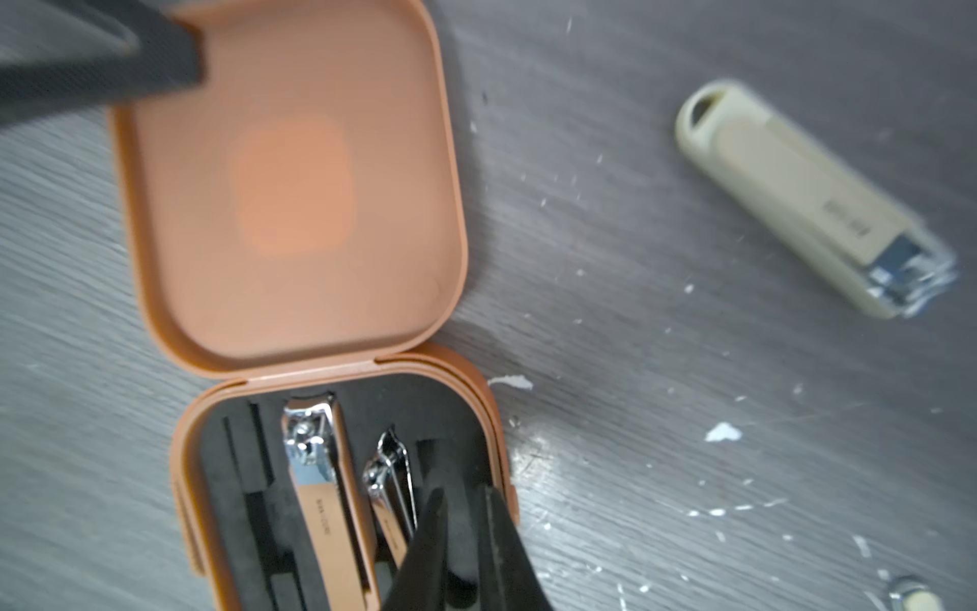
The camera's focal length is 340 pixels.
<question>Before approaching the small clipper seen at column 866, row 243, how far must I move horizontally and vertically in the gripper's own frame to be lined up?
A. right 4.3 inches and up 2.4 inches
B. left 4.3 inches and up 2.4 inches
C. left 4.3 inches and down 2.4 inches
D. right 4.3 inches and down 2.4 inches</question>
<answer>A</answer>
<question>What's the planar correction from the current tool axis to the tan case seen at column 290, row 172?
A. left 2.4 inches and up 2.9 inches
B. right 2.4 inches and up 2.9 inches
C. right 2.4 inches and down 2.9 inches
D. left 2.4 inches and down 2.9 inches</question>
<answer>A</answer>
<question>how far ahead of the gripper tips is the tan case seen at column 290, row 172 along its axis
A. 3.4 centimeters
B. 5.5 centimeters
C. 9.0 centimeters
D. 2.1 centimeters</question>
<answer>B</answer>
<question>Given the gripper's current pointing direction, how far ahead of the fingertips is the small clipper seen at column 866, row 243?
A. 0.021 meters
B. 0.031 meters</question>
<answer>B</answer>
